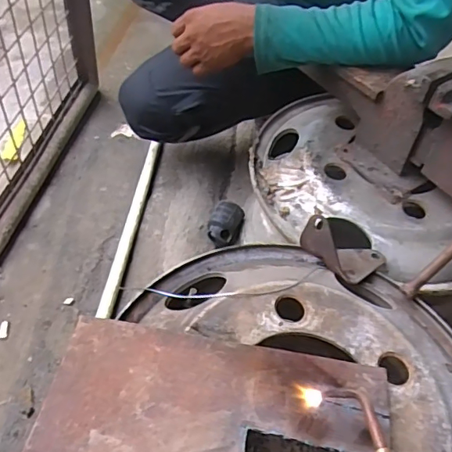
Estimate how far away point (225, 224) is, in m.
0.845
